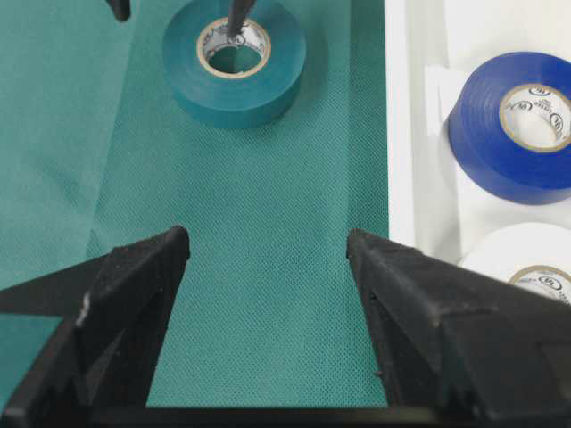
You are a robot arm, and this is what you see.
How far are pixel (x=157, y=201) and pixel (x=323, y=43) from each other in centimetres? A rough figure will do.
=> Roughly 12 centimetres.
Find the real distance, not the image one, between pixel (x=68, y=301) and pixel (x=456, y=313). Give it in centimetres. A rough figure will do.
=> Roughly 6 centimetres.
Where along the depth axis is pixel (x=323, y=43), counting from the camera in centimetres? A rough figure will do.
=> Roughly 31 centimetres.
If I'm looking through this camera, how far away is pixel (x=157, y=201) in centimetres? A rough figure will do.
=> Roughly 28 centimetres.
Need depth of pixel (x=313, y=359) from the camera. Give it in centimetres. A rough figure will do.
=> Roughly 25 centimetres.
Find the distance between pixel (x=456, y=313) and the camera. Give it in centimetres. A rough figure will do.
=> Roughly 9 centimetres.
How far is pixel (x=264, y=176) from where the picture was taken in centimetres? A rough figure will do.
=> Roughly 28 centimetres.
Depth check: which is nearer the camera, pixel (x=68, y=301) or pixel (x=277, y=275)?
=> Pixel (x=68, y=301).
